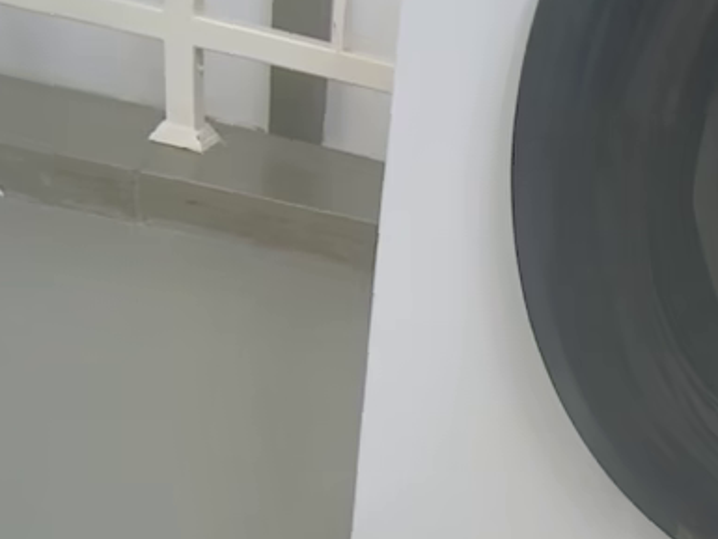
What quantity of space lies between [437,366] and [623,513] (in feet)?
0.443

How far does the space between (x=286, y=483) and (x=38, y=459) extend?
0.655 ft

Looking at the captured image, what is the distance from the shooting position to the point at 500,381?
472 mm

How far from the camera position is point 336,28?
4.059ft

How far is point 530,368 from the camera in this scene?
464 millimetres

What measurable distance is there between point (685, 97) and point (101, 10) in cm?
104.5

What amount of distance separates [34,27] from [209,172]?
0.334 m

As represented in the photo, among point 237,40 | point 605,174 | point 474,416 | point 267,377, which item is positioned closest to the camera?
point 605,174

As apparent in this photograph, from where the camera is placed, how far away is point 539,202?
40.2 centimetres

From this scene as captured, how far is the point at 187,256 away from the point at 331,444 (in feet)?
1.375

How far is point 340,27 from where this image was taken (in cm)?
123.7

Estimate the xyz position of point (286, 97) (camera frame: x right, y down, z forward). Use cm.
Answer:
(-8.6, -22.1, 135.1)

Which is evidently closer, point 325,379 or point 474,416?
point 474,416

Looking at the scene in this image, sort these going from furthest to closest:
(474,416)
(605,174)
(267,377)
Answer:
(267,377)
(474,416)
(605,174)

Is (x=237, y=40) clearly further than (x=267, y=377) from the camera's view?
Yes

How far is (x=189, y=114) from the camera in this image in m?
1.351

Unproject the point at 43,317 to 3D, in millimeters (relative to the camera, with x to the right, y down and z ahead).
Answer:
(-313, 57, 1091)

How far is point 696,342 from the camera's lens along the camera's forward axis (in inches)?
17.07

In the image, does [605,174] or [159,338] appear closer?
[605,174]

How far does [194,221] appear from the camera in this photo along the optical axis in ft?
4.312

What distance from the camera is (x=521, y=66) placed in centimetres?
39.2

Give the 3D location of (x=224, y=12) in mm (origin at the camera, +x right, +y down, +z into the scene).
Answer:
(-152, -311, 1295)

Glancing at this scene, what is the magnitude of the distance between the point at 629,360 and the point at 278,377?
625mm
